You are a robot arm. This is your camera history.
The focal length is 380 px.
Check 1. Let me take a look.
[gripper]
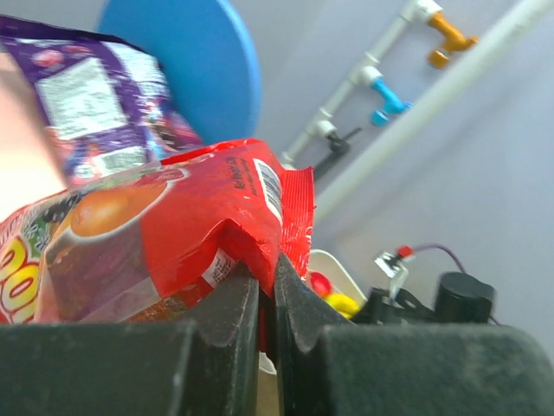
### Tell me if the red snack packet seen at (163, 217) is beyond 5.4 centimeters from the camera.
Yes

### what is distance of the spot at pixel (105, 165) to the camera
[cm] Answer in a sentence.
I'd say 28.3 centimeters.

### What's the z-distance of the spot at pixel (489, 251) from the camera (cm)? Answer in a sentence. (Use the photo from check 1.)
Its depth is about 77.0 centimeters.

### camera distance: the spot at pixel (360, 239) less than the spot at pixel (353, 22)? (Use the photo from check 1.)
No

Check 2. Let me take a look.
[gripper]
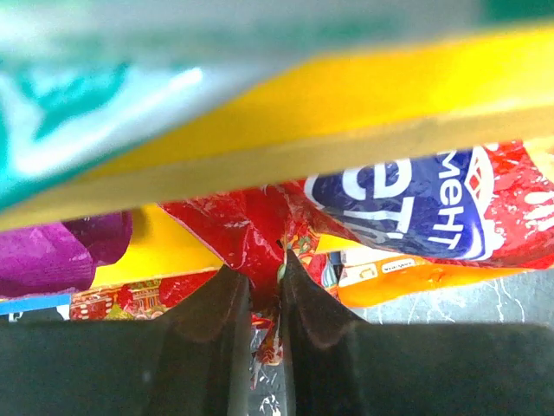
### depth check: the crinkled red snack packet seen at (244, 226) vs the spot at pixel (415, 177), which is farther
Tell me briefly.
Farther: the crinkled red snack packet seen at (244, 226)

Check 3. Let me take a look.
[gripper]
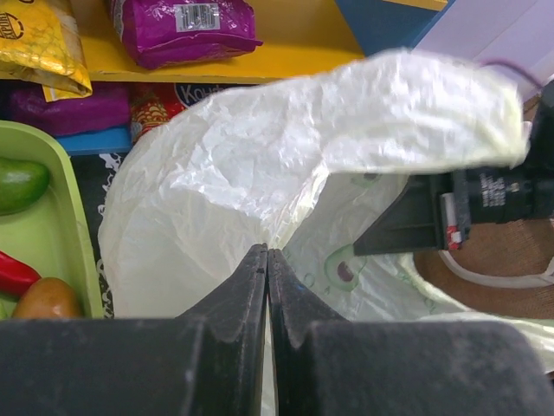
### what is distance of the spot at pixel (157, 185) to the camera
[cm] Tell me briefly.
Roughly 19.8 centimeters from the viewpoint.

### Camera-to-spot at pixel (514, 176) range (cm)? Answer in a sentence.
I'd estimate 31.9 centimeters.

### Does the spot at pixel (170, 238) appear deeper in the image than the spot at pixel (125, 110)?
No

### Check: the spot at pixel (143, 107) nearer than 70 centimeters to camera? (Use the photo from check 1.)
Yes

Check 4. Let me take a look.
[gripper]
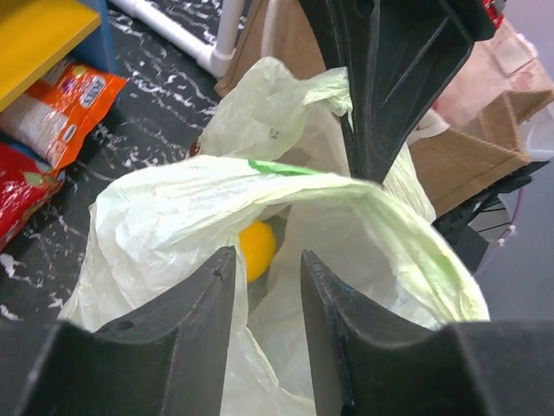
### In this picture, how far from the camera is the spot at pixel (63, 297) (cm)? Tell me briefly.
40.0 centimeters from the camera.

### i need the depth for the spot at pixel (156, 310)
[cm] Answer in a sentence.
I'd estimate 8.3 centimeters.

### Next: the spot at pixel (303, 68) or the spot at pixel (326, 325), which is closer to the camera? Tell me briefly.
Should be the spot at pixel (326, 325).

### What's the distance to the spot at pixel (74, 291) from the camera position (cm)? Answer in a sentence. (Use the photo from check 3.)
The depth is 35.0 centimeters.

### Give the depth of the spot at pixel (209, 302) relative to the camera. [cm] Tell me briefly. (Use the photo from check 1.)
Somewhere near 8.9 centimeters.

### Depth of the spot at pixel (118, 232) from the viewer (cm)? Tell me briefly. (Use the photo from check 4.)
Looks like 14.9 centimeters.

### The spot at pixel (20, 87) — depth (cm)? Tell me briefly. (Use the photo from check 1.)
30.9 centimeters from the camera.

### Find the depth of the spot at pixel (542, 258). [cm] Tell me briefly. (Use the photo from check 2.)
About 9.9 centimeters.

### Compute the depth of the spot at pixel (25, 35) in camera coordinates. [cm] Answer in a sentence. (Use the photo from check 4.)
Its depth is about 35.1 centimeters.

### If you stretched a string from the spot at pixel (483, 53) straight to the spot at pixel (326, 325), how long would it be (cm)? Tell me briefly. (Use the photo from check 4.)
About 47.2 centimeters.

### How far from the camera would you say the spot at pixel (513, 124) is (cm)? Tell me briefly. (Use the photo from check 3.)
17.8 centimeters.

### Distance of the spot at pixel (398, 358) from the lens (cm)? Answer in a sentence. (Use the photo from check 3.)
It's roughly 3.1 centimeters from the lens.

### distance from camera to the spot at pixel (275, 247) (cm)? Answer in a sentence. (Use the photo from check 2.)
It's 11.2 centimeters away.

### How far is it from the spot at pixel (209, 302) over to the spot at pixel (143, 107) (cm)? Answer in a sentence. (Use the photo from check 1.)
It's about 26.3 centimeters.

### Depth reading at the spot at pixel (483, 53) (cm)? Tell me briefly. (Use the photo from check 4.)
Maybe 43.4 centimeters.

